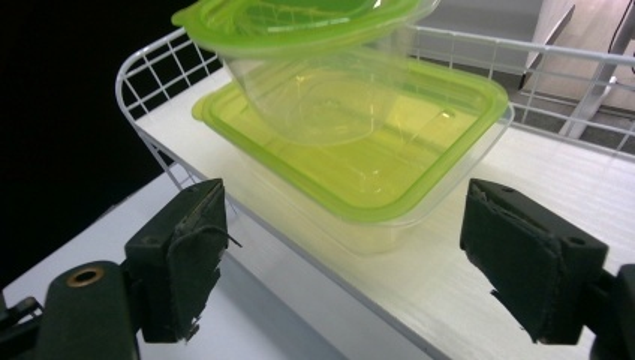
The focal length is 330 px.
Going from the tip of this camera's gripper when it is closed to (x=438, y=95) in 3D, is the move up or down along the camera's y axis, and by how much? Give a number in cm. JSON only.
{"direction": "up", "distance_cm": 5.3}

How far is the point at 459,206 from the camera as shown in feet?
0.573

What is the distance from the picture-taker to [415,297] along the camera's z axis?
0.146 m

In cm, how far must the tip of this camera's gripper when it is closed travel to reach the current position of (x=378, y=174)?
4.2

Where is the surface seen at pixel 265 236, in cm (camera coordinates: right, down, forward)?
(-6.5, 7.2, 41.5)

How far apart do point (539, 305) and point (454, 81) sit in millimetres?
133

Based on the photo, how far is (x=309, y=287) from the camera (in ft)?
1.176

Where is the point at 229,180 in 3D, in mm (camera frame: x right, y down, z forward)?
(-59, 1, 222)

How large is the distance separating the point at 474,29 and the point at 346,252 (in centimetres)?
167.5

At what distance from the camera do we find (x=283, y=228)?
0.608ft

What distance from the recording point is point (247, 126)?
0.195m

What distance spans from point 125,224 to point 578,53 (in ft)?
1.851

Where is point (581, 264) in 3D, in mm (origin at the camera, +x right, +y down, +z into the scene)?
(52, 17, 63)

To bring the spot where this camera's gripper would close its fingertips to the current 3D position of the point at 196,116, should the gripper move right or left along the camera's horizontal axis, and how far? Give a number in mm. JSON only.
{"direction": "left", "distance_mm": 80}

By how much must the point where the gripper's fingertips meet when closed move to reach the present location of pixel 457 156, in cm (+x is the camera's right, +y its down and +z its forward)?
(5.0, -1.6, 2.3)

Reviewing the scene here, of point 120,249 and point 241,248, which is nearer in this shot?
point 241,248

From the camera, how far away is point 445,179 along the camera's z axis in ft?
0.426

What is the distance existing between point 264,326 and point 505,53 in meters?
1.627

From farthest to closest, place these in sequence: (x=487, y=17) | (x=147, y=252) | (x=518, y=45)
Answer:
(x=487, y=17)
(x=518, y=45)
(x=147, y=252)

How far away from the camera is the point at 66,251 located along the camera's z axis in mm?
488

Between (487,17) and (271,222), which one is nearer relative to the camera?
(271,222)

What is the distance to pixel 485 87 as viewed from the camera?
16.2 centimetres

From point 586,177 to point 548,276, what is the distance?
0.145 metres

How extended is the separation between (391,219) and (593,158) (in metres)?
0.143

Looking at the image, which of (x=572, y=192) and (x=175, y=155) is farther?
(x=175, y=155)

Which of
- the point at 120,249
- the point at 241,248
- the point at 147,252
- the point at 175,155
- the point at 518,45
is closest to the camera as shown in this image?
the point at 147,252

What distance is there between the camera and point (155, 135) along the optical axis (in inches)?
10.93
